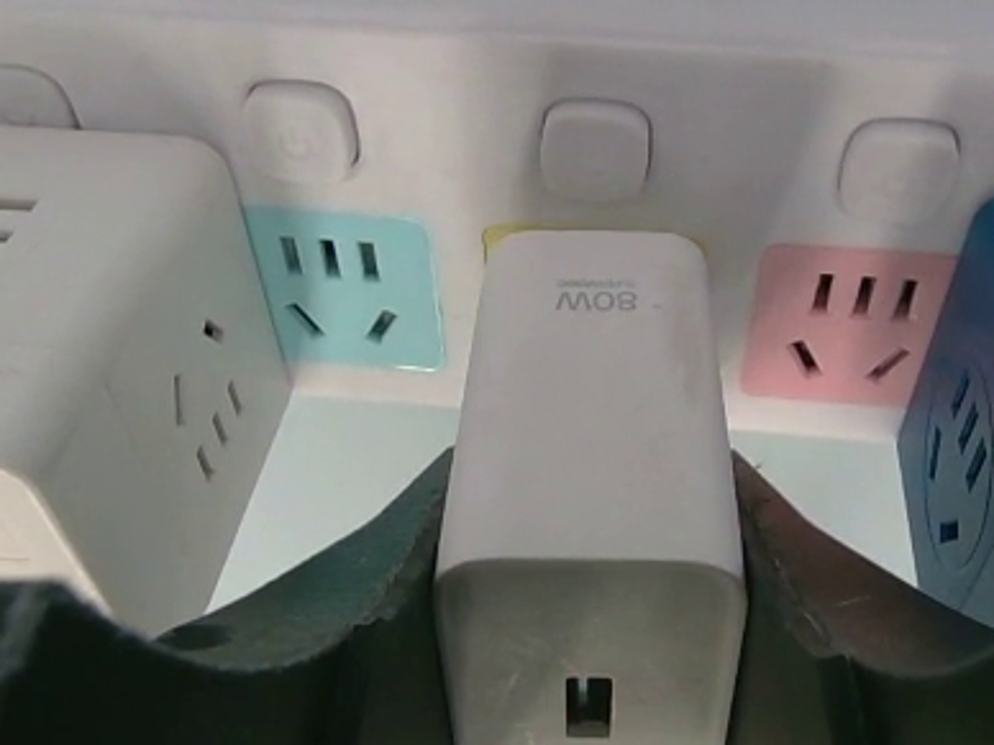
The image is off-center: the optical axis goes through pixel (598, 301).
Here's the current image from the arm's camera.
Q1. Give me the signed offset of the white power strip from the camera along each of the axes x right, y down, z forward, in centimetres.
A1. (1.5, -2.4, 12.3)

